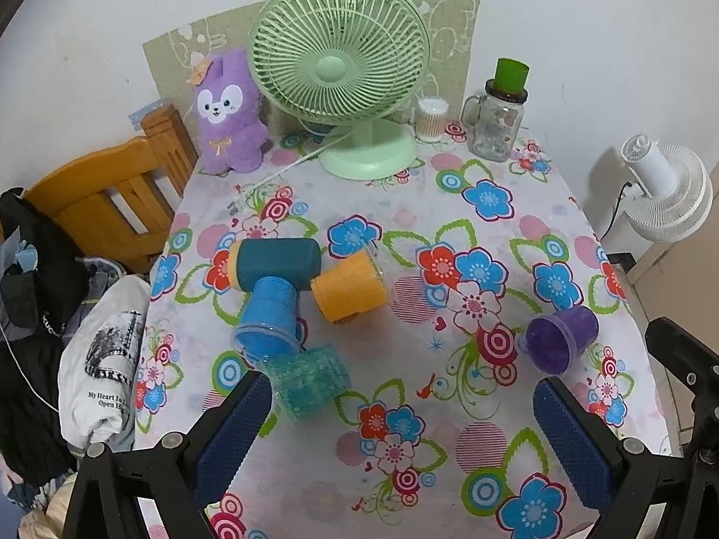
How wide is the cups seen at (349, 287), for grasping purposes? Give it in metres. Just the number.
0.073
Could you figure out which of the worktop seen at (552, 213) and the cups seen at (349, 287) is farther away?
worktop
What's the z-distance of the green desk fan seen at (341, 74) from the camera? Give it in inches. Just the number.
11.4
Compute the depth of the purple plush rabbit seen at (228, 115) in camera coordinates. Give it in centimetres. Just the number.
40.6
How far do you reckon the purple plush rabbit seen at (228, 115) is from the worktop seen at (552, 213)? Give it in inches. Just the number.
22.0
